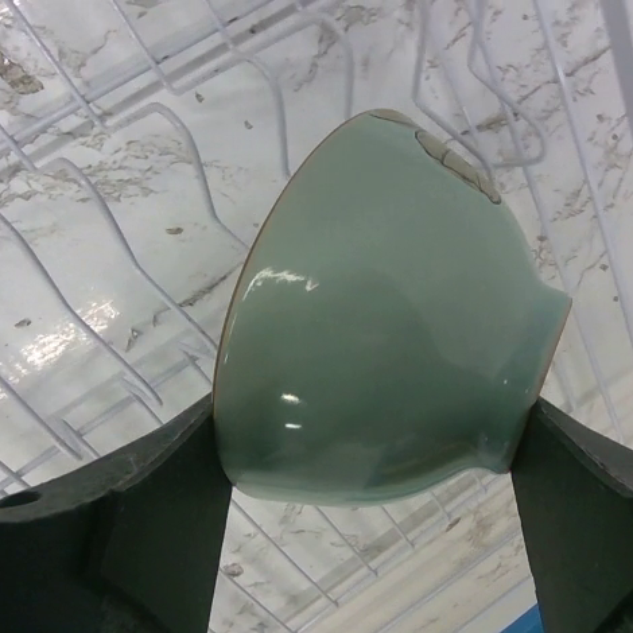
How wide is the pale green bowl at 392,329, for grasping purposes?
approximately 7 cm

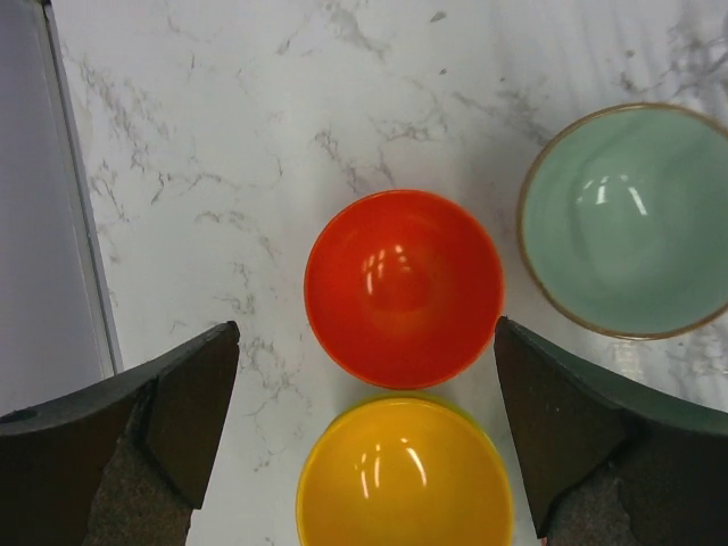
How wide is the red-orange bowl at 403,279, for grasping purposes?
approximately 11 cm

